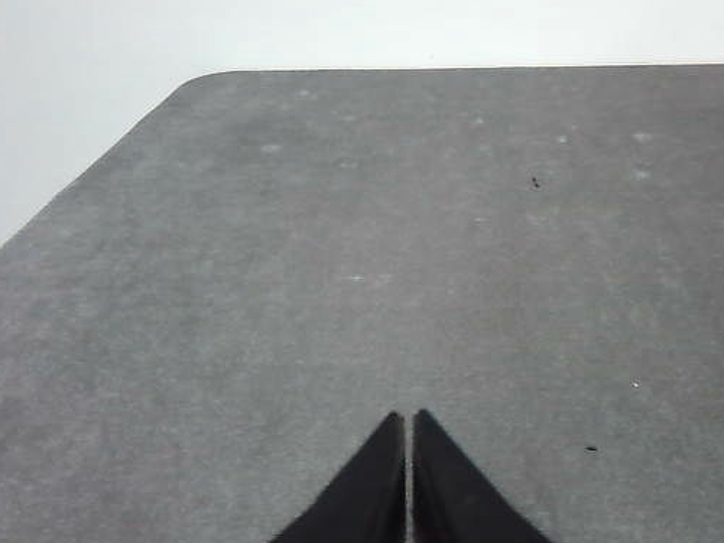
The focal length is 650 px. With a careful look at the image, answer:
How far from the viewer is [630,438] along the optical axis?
0.262 meters

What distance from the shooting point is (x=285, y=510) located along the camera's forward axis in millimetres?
247

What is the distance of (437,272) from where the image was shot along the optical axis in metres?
0.372

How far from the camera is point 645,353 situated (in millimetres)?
303

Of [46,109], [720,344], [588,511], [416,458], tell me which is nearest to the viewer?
[416,458]

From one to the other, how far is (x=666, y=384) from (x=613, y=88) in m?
0.408

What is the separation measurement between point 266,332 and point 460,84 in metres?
0.406

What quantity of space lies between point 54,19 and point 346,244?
488 mm

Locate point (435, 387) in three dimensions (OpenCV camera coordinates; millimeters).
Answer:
(33, 53, 295)

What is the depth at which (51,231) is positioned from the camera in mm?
439

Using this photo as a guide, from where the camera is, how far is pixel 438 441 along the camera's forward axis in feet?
0.353

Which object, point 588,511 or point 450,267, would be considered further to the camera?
point 450,267

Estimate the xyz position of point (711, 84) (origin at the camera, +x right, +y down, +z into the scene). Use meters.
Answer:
(0.333, -0.179, 0.607)

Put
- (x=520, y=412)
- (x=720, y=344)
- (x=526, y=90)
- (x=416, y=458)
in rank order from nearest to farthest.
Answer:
(x=416, y=458) → (x=520, y=412) → (x=720, y=344) → (x=526, y=90)

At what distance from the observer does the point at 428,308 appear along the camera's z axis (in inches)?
13.58

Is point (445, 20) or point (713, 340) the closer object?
point (713, 340)

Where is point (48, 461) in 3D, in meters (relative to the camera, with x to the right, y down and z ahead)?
(-0.126, 0.077, 0.277)

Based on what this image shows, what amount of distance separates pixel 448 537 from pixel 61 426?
256 mm

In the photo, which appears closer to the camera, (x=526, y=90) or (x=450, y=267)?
(x=450, y=267)

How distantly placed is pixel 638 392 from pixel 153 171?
1.254 ft

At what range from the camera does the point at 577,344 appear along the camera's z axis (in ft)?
1.023

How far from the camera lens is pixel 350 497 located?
90 millimetres

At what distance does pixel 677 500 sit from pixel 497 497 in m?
0.185
